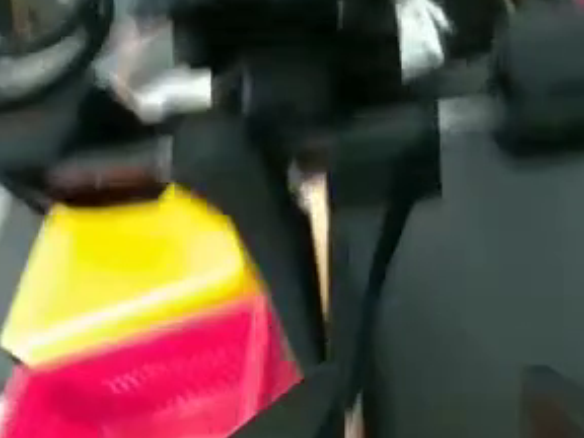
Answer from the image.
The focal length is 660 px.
Q1. Is the spot at pixel <520, 155> nearer the camera than the spot at pixel <390, 370>, or is it the reverse?
A1. The spot at pixel <520, 155>

Q2. Can you tell how far the spot at pixel <481, 400> is from the camera (centimeters)?
A2. 33.5 cm

Q3. Need to know if the spot at pixel <118, 268> is further from the camera than the spot at pixel <55, 96>. True or false?
A3. True

Q4. I need the actual distance from the spot at pixel <520, 155> to the spot at pixel <94, 372>, not the on-screen one. I need it in centimeters.
A4. 23.9 cm

Q5. Say which is nearer to the lens: the spot at pixel <94, 372> or the spot at pixel <370, 268>.
A5. The spot at pixel <370, 268>

Q6. What distance is there between the spot at pixel <118, 268> and the spot at pixel <55, 96> (centimeters)?
A6. 24.5 cm

Q7. Compute the norm of the vector from the spot at pixel <481, 400> to the spot at pixel <370, 268>. I need it in centimeters.
A7. 18.5 cm

